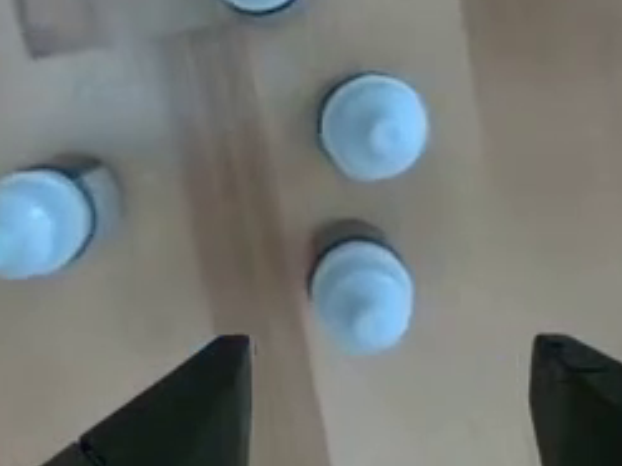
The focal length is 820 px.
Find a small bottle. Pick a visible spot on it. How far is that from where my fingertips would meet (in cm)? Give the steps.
Where the fingertips would meet: pixel (408, 381), depth ≈ 10.9 cm
Small bottle: pixel (46, 210), depth ≈ 13.1 cm
Forward = object depth - fingertip depth = 13.1 - 10.9 = 2.2 cm
Right of the fingertips ≈ -5.6 cm
Down from the fingertips ≈ -2.4 cm
Straight-line distance = √(forward² + right² + down²) = √(2.2² + (-5.6)² + (-2.4)²) = 6.5 cm
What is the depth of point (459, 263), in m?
0.176
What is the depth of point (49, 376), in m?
0.176
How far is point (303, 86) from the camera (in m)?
0.167
